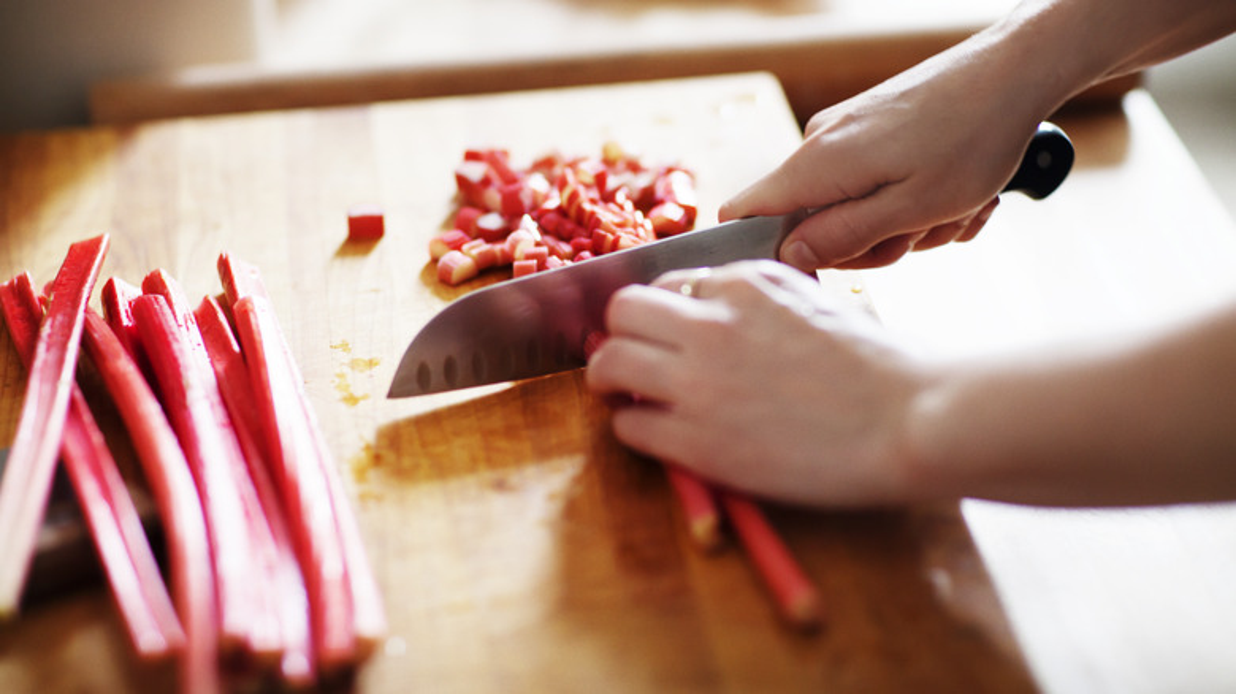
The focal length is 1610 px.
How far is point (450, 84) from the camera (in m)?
0.876
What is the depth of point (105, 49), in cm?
88.7
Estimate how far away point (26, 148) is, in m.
0.803
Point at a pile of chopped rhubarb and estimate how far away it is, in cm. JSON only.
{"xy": [556, 209], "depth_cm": 73.5}
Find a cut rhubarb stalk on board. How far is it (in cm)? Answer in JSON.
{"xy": [327, 468], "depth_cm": 58.2}
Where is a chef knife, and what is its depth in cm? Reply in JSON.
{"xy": [587, 289], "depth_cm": 64.2}
